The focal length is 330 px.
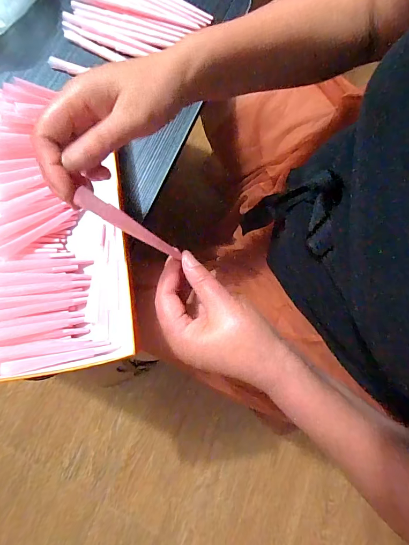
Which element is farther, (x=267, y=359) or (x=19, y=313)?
(x=19, y=313)

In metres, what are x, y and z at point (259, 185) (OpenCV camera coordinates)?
(0.085, -0.140, 0.517)

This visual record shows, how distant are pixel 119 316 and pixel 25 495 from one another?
0.732 metres

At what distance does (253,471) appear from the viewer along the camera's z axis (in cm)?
84.2

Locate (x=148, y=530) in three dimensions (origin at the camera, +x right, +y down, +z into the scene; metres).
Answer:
(-0.133, 0.587, 0.835)

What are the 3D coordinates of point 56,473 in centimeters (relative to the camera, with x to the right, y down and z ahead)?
(-35.3, 46.8, 82.3)

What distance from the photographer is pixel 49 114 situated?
0.211 metres

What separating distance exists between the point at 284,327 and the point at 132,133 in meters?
0.277

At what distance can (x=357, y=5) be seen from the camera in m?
0.264

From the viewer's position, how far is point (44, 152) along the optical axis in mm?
217

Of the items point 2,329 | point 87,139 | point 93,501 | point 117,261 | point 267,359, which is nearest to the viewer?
point 87,139

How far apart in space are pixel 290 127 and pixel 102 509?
907 mm

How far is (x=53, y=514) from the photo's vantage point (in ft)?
2.660

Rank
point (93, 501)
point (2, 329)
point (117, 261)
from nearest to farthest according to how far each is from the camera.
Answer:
point (2, 329) → point (117, 261) → point (93, 501)

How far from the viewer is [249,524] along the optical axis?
84.5cm

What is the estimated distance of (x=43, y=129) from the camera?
0.697ft

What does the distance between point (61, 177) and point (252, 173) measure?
0.359 metres

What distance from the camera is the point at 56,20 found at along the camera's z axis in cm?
41.2

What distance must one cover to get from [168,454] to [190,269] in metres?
0.690

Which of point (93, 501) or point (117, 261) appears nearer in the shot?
point (117, 261)

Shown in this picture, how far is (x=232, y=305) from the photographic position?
0.932 feet

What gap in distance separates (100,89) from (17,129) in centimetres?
17.7

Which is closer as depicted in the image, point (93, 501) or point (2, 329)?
point (2, 329)
